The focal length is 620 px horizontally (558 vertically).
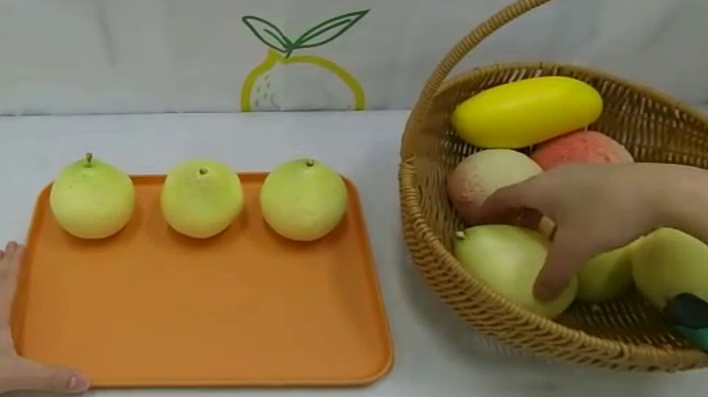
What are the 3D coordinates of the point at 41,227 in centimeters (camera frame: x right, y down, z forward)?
(-28.2, 3.3, 53.5)

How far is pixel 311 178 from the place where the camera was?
523 millimetres

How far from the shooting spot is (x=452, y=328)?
550 mm

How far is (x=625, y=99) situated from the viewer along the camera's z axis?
59.5cm

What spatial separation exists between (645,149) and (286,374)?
14.65 inches

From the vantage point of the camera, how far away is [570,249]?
447 mm

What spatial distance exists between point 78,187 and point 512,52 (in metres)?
0.459

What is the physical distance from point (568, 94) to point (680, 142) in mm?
96

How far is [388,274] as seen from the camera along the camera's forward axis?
0.565m

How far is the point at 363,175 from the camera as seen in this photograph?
2.009 feet

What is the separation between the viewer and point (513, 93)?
56.6 centimetres

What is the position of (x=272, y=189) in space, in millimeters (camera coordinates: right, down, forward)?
(-68, -7, 534)

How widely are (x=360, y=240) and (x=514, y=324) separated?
17.2 centimetres

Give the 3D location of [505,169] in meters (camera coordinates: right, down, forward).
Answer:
(0.120, -0.029, 0.557)

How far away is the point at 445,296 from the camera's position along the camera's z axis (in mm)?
470

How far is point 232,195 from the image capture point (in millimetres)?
527
